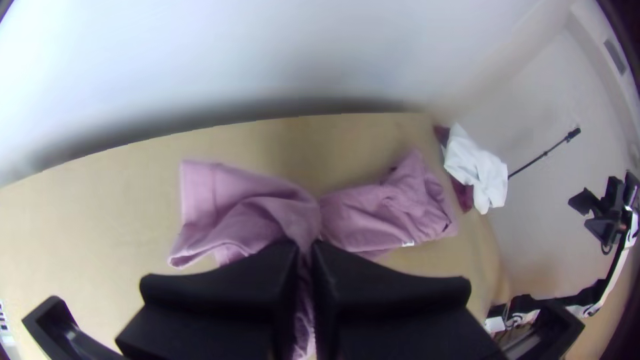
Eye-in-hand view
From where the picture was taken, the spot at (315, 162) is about 37.9 centimeters away.
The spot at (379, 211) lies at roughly 36.7 centimeters from the camera.
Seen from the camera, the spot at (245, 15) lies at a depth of 26.0 centimeters.
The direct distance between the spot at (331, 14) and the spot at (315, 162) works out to 26.5 centimeters.
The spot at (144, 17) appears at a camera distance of 18.1 centimeters.
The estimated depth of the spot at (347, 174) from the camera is 39.7 centimeters.
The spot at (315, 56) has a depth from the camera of 40.4 centimeters.
